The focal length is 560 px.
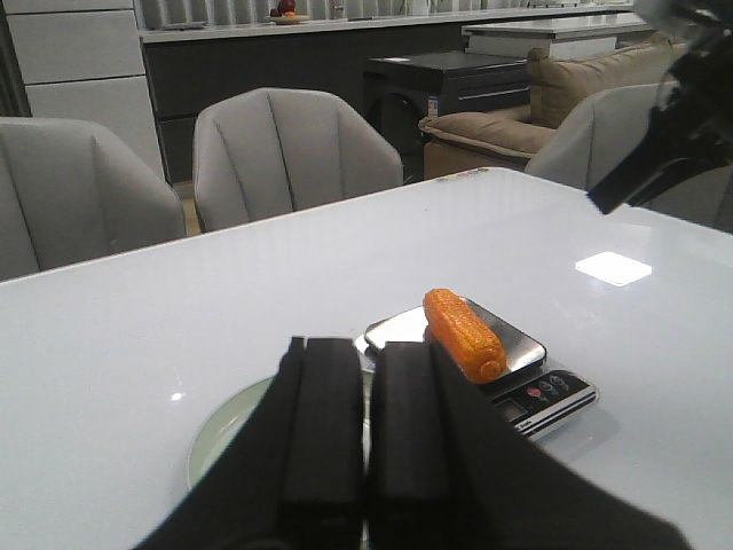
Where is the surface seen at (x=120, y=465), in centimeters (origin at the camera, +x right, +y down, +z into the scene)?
(-20.5, 18.0, 47.1)

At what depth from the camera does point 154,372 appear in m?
0.588

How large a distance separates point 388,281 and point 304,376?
0.655 m

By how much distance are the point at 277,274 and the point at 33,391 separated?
319 mm

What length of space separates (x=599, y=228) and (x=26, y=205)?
1.007 m

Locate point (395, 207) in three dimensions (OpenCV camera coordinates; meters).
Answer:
(0.051, -0.075, 1.012)

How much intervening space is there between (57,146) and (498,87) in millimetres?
1657

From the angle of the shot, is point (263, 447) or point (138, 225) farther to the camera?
point (138, 225)

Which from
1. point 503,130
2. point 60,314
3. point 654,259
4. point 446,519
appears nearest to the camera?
point 446,519

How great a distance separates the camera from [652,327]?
631mm

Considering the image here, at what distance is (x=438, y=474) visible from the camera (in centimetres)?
8.2

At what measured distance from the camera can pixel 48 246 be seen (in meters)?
1.066

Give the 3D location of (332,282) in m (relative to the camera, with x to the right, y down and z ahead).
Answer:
(-0.047, 0.044, 0.756)

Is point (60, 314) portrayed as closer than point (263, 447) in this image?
No

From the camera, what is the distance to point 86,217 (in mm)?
1072

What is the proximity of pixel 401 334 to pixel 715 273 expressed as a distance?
1.499 ft

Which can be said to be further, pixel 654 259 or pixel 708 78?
pixel 654 259

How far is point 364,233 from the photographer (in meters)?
0.908

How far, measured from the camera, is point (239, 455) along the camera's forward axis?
0.078 m

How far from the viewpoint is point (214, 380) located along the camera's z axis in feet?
1.875

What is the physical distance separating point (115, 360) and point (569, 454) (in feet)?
1.528

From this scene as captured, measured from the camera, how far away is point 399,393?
0.326 feet

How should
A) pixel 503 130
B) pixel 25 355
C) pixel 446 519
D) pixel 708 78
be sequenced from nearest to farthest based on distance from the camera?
pixel 446 519, pixel 708 78, pixel 25 355, pixel 503 130
